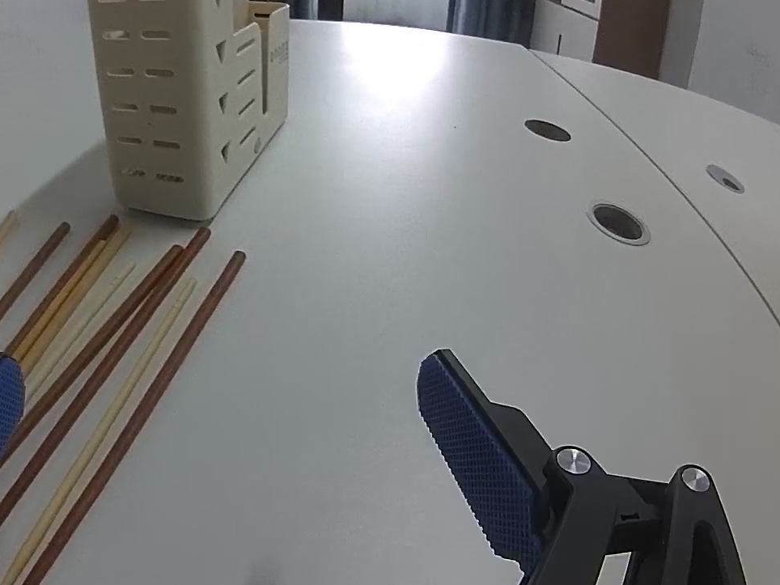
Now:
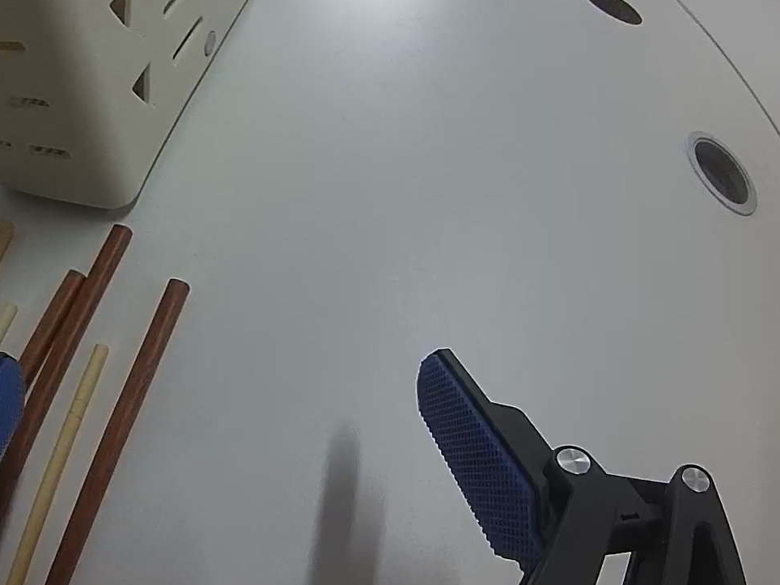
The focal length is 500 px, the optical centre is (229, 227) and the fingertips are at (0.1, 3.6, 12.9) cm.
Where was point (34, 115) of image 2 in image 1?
[168, 153]
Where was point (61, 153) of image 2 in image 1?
[178, 179]
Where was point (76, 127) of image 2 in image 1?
[195, 162]
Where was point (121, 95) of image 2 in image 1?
[217, 152]
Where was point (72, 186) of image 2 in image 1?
[176, 204]
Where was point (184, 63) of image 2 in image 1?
[244, 150]
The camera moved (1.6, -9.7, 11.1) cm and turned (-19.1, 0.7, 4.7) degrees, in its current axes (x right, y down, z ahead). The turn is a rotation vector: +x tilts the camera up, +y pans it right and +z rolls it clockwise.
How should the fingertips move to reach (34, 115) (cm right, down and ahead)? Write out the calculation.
Same point in image 1: (168, 153)
Lens distortion: large, but it mostly cancels out here
Corrected for the turn = (168, 153) rotated by (19.1, -0.7, -4.7) degrees = (141, -27)
Parallax in y = -27 - 115 = -142 px
Pixels from centre = -27 - 227 = -254 px
Depth = (focal length * move down - pixels from centre * move ahead) / parallax = (500 * (-9.7) - (-254) * 11.1) / (-142) = (-4850 - (-2819.4)) / (-142) = -2030.6 / (-142) = 14.3 cm
Right of the camera: about -6.0 cm
Down from the camera: about -3.4 cm
Offset = (right, down, depth) - fingertips = (-6.0, -3.4, 14.3) - (0.1, 3.6, 12.9) = (-6.1, -7.0, 1.4) cm
Is that point where the fingertips would close? no
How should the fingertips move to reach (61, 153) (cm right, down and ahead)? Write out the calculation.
Same point in image 1: (178, 179)
Lens distortion: small
Corrected for the turn = (178, 179) rotated by (19.1, -0.7, -4.7) degrees = (155, 4)
Parallax in y = 4 - 153 = -149 px
Pixels from centre = 4 - 227 = -223 px
Depth = (focal length * move down - pixels from centre * move ahead) / parallax = (500 * (-9.7) - (-223) * 11.1) / (-149) = (-4850 - (-2475.3)) / (-149) = -2374.7 / (-149) = 15.9 cm
Right of the camera: about -5.6 cm
Down from the camera: about -2.5 cm
Offset = (right, down, depth) - fingertips = (-5.6, -2.5, 15.9) - (0.1, 3.6, 12.9) = (-5.7, -6.1, 3.0) cm
Is that point where the fingertips would close? no
